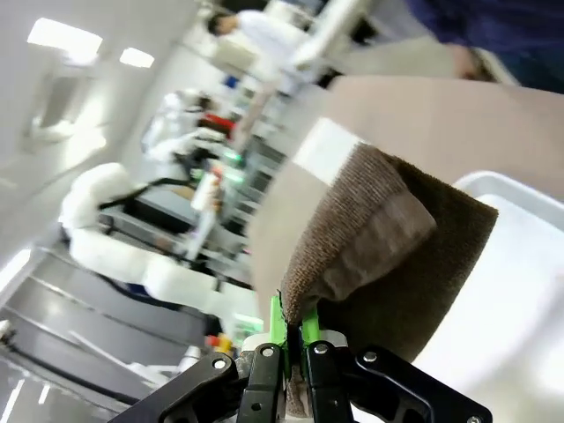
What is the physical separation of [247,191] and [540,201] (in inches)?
87.07

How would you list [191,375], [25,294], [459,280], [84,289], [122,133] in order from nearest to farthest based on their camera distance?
[191,375] < [459,280] < [25,294] < [84,289] < [122,133]

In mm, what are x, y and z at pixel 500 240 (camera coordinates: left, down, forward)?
(-214, 21, 265)

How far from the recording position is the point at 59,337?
8.359ft

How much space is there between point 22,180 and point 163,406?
3.24 metres

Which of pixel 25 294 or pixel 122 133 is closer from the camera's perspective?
pixel 25 294

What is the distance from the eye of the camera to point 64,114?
259.4 centimetres

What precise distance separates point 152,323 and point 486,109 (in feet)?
12.95

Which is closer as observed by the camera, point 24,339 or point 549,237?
point 549,237

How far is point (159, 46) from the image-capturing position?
4.20m

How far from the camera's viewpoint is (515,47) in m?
0.31

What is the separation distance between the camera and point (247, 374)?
0.317 ft

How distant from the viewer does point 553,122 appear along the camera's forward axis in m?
0.24

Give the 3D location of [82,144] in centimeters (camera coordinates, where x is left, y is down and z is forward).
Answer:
(245.5, -90.6, 338.9)

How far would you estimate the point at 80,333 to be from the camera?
2788mm

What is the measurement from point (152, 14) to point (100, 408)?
4365mm

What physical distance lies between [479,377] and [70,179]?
14.284 ft

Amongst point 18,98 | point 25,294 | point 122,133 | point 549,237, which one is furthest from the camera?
point 122,133

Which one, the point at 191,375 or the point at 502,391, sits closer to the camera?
the point at 191,375

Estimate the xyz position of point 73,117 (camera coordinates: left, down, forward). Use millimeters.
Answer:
(2206, -1069, 2814)

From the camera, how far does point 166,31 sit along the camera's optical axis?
4092 millimetres

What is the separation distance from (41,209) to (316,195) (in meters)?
3.53

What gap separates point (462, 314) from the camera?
0.889 feet
